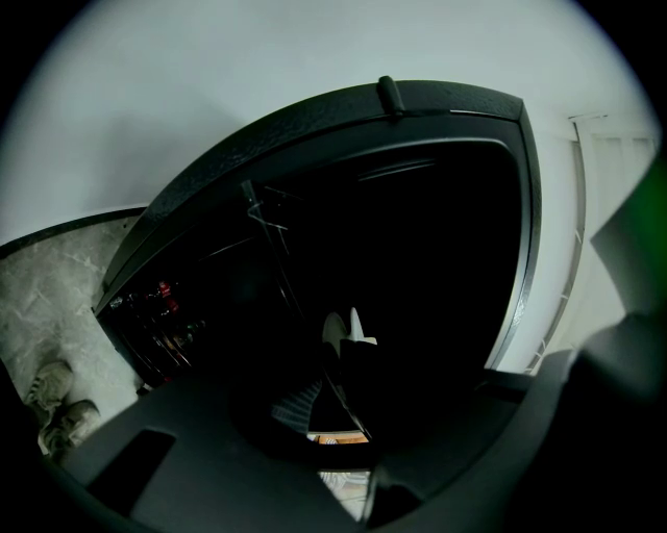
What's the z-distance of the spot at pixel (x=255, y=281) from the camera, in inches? 16.5in
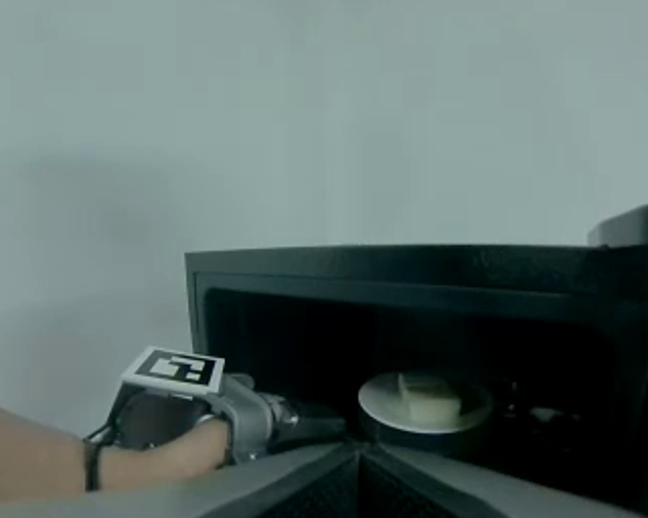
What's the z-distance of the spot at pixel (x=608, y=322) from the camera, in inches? 3.6in
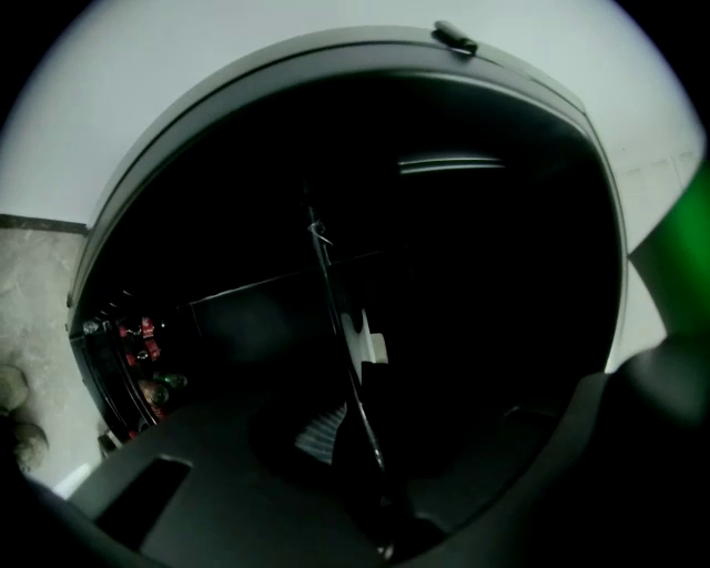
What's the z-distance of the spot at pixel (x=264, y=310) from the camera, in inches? 13.2in
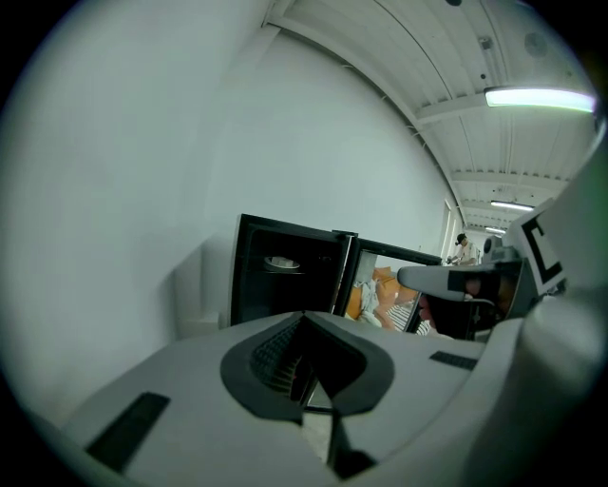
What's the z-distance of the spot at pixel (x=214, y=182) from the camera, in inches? 25.5in
